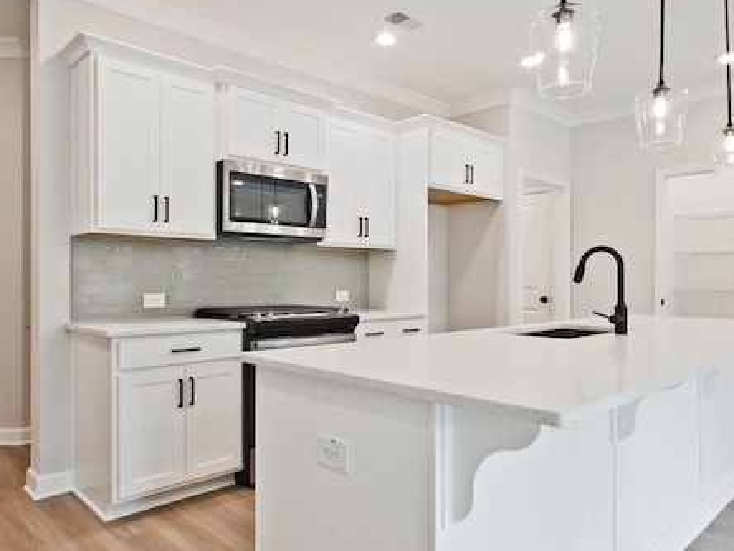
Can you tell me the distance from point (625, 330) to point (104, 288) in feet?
8.74

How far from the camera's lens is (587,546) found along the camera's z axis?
1.82 meters

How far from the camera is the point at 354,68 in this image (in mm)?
4470

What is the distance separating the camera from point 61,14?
10.2 feet

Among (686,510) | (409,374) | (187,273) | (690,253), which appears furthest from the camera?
(690,253)

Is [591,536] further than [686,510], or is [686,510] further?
[686,510]

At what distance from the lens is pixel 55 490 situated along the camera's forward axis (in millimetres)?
3044

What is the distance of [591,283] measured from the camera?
18.2ft

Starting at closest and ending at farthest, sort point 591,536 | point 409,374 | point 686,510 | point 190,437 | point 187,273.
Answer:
1. point 409,374
2. point 591,536
3. point 686,510
4. point 190,437
5. point 187,273

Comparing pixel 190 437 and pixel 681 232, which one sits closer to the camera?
pixel 190 437

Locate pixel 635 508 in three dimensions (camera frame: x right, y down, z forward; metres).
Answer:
(0.97, 0.84, 2.10)

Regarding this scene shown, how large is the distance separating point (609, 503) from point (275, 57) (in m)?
3.40

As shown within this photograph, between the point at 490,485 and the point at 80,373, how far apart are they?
2360 millimetres

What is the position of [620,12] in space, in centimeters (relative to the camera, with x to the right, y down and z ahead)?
(154, -159, 355)

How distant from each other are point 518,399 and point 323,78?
12.4 ft

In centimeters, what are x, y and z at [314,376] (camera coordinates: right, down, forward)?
(-14, 26, 154)

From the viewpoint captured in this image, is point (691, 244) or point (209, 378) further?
point (691, 244)

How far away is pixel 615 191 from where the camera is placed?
17.8ft

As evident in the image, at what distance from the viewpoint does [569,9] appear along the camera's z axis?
1832 mm

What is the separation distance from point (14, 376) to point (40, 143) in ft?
6.36

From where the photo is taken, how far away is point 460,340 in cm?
217

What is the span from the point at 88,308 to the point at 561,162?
434 cm

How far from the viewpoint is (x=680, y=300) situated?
5.91m
